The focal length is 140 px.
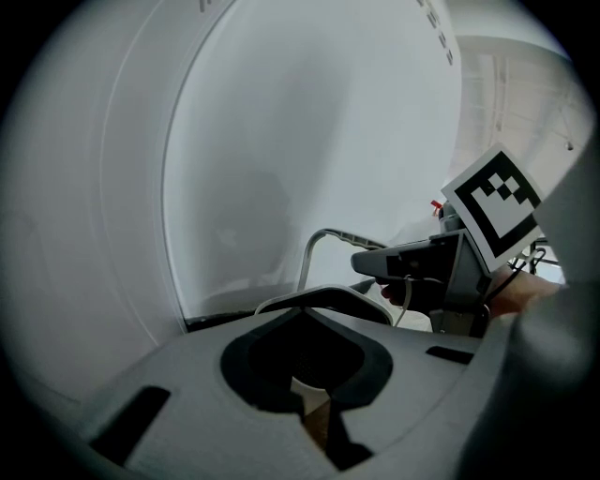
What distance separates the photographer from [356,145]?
0.778ft

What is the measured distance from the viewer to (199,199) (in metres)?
0.161

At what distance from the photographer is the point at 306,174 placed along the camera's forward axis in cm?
22.2

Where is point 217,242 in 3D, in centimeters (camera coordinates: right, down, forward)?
(-12.7, 0.5, 20.2)

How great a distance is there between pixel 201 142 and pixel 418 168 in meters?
0.626

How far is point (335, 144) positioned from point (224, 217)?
0.717 feet

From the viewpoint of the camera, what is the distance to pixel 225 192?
17.5cm

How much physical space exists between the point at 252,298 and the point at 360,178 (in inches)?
14.23

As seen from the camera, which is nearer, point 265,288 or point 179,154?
point 179,154

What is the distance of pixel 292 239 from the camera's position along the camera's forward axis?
275 millimetres

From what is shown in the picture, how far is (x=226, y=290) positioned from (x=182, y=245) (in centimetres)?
12.4

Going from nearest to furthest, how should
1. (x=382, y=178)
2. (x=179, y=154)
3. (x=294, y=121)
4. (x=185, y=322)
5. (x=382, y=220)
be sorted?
(x=179, y=154)
(x=294, y=121)
(x=185, y=322)
(x=382, y=178)
(x=382, y=220)

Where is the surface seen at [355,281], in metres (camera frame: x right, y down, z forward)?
(0.230, 0.176, 0.545)

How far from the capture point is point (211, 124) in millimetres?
124

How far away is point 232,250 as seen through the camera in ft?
0.723

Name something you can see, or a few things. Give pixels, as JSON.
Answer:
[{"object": "bowed handle", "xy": [313, 241]}]

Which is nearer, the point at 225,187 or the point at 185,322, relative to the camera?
the point at 225,187

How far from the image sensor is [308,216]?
26.6cm
